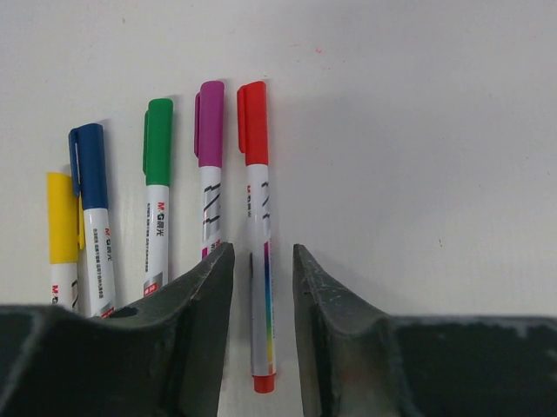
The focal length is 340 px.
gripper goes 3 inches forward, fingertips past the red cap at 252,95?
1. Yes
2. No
1
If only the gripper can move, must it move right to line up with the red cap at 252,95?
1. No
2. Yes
1
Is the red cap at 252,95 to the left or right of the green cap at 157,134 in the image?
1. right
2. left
1
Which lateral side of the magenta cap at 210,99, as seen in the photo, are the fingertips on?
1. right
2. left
1
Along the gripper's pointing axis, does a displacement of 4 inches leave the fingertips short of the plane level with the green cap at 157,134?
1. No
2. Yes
1
